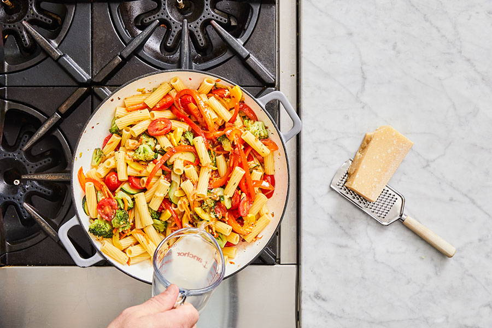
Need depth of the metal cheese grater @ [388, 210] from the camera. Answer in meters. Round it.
The metal cheese grater @ [388, 210] sits about 0.98 m away.

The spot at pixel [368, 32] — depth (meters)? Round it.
Maybe 0.99 m.

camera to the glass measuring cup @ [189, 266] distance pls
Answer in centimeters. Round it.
81 cm, roughly.

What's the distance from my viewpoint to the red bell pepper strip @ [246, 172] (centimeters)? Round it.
89 cm, roughly.

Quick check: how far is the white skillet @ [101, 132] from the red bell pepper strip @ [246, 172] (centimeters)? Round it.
Looks like 21 cm.

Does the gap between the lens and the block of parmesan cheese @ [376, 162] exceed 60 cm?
yes

